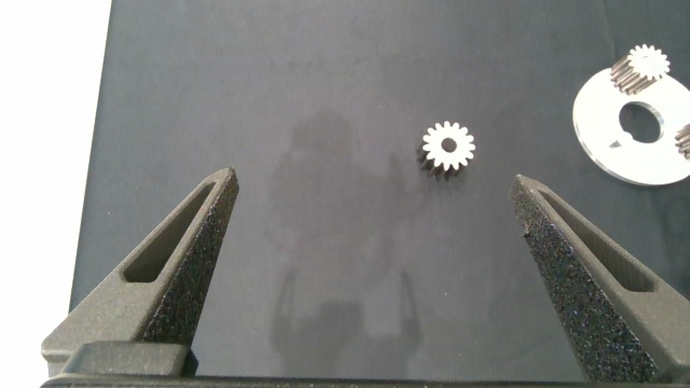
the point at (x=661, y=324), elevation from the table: 26.9 centimetres.
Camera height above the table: 34.1 centimetres.
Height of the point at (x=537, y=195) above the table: 23.5 centimetres.
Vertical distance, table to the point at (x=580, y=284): 25.3 centimetres.
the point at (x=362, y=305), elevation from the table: 0.0 centimetres.
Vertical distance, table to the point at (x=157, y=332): 26.4 centimetres.
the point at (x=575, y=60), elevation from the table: 0.0 centimetres.
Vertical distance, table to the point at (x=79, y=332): 27.0 centimetres.
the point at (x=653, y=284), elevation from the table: 26.1 centimetres.
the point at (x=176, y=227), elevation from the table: 24.7 centimetres.
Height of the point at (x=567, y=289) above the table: 24.6 centimetres.
